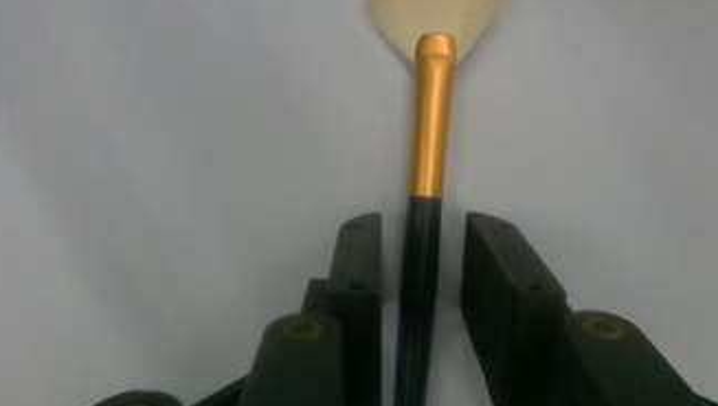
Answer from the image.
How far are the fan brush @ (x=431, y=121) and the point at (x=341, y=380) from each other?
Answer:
About 64 millimetres.
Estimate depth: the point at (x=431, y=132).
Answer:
About 106 millimetres.
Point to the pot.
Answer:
I can't answer that: there isn't a pot in the photo.
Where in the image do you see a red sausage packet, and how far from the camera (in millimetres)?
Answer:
I can't see the red sausage packet here.
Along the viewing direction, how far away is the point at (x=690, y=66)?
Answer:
About 109 millimetres.
